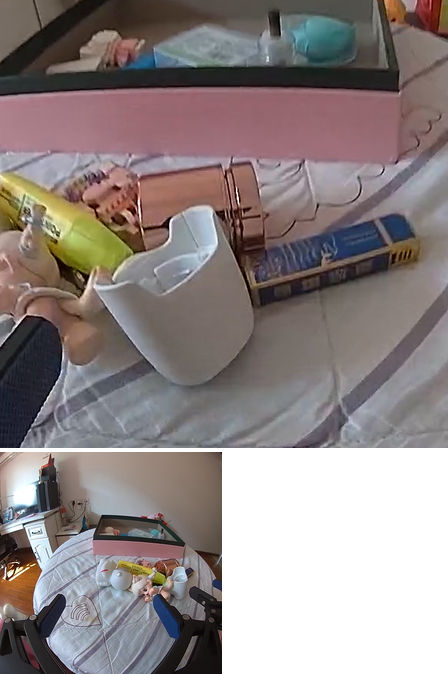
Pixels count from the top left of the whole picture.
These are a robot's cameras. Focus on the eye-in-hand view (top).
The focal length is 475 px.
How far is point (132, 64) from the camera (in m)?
0.36
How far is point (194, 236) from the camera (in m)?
0.19
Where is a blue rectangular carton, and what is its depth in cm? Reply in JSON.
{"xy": [334, 258], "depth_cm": 20.2}
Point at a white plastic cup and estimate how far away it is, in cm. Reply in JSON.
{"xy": [180, 300], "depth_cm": 15.6}
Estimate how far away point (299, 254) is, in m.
0.20
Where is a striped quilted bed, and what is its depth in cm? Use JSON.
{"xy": [342, 431], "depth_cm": 15.1}
